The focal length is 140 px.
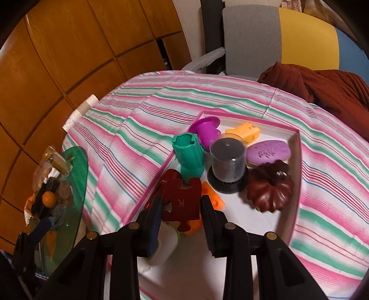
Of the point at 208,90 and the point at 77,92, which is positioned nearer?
the point at 208,90

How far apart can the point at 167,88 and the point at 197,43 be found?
1.054m

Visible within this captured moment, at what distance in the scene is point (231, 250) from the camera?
0.061 meters

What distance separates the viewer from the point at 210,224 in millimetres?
84

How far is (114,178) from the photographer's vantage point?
26.2 cm

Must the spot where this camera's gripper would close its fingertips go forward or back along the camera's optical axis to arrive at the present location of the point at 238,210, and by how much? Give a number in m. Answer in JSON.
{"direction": "forward", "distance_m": 0.034}

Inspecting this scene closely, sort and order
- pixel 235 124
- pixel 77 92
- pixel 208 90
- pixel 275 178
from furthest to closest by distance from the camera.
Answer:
pixel 77 92, pixel 208 90, pixel 235 124, pixel 275 178

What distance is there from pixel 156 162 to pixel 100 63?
80.4cm

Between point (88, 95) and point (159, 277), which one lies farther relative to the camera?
point (88, 95)

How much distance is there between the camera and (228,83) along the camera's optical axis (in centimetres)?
35.4

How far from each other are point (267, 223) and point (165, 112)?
32.4 cm

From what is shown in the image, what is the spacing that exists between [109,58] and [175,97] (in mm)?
659

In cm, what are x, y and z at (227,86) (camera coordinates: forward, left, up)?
(34.3, -13.0, 20.9)

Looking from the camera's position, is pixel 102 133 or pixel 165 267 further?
pixel 102 133

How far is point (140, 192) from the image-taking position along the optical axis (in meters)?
0.225

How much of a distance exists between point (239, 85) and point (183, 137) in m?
0.278

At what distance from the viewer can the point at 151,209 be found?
9.7cm

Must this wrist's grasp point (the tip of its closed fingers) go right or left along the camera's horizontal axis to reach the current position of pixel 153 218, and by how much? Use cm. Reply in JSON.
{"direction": "left", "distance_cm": 1.9}

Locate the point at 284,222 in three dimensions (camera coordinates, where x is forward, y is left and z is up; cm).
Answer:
(12.7, -12.6, -7.4)

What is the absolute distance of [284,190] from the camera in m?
0.126

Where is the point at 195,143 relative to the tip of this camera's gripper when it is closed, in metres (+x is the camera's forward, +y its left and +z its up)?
(0.051, -0.017, 0.059)

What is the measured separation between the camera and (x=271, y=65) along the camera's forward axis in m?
0.562

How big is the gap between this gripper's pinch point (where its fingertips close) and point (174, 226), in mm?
35

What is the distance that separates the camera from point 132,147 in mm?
302

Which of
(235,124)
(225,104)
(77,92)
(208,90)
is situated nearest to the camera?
(235,124)

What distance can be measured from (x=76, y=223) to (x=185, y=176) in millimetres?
257

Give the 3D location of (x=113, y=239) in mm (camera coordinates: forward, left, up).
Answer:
(70, 41, -47)
